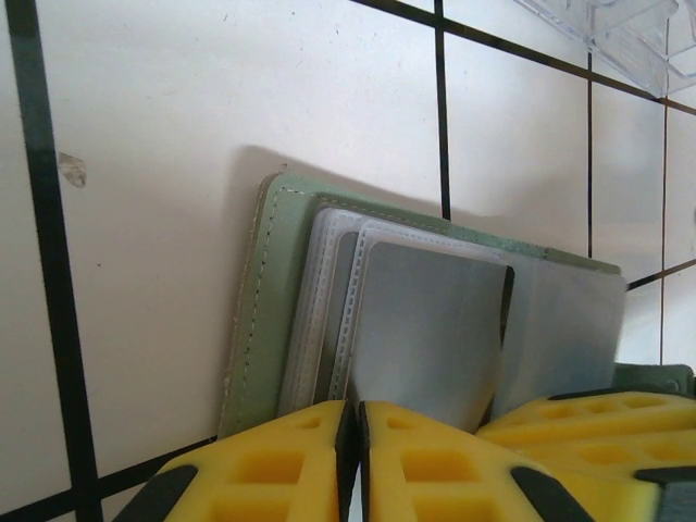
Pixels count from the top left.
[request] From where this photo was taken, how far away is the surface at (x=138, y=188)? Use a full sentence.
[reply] The distance between the camera and the surface at (x=138, y=188) comes out to 7.7 centimetres.
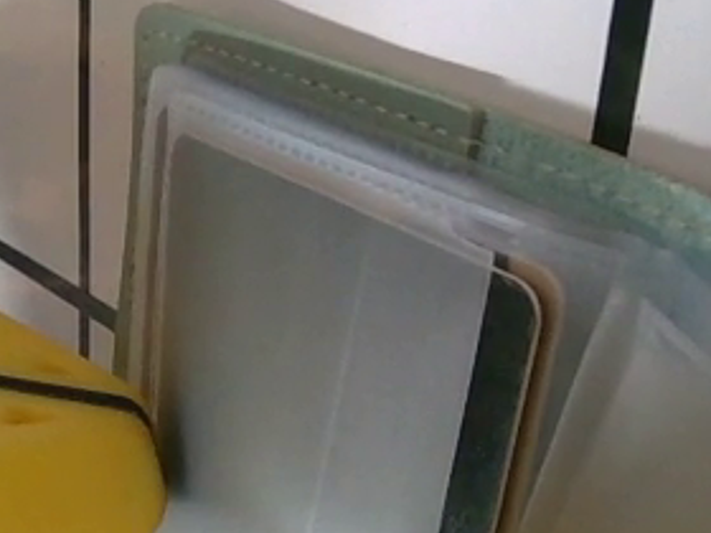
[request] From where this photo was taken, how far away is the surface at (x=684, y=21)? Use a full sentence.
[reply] The distance between the camera and the surface at (x=684, y=21) comes out to 7.9 centimetres.
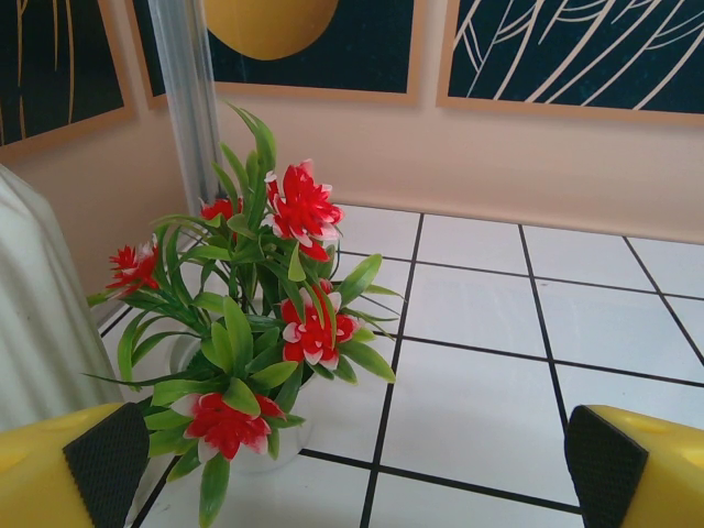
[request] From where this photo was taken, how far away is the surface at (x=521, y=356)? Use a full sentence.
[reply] The distance between the camera and the surface at (x=521, y=356) comes out to 28.7 centimetres.
